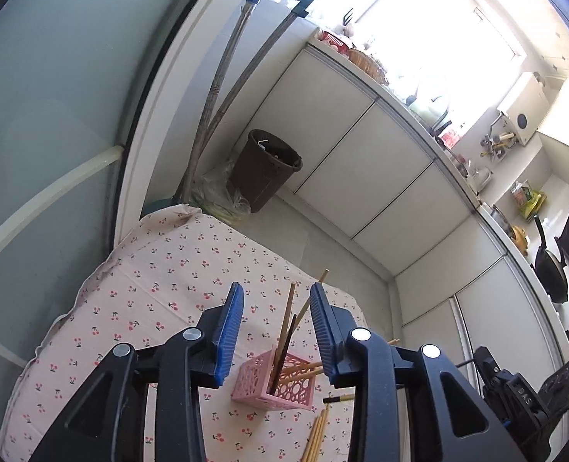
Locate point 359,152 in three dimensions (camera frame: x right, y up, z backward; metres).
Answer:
(0.352, 0.366, -1.029)

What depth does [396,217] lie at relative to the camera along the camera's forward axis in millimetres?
1156

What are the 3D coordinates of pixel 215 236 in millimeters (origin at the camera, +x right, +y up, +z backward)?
(-144, -12, -486)

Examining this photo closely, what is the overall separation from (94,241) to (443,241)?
1.47m

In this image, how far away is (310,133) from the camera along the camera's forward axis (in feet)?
3.40

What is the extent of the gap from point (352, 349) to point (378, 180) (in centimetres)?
113.1

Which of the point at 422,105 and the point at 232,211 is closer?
the point at 232,211

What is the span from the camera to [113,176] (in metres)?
0.23

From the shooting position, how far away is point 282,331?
0.24m

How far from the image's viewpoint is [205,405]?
10.07 inches

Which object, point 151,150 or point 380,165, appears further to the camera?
point 380,165

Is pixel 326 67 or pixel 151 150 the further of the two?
pixel 326 67

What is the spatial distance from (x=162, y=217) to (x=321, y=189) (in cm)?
87.3

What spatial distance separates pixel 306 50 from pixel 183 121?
0.70 m

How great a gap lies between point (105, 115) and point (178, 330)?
0.999ft

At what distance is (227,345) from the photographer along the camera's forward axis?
0.08 metres

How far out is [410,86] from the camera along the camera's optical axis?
48.36 inches

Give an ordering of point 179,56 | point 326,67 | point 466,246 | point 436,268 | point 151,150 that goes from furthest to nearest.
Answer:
point 436,268
point 466,246
point 326,67
point 151,150
point 179,56

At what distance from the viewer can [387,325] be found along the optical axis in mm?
1130

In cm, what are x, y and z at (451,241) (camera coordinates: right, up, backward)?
(91.8, -6.0, -107.6)

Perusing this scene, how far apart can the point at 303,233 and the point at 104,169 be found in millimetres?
1049

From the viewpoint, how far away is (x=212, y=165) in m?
1.01

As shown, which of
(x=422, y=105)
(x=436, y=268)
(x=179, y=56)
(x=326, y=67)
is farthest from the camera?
(x=422, y=105)
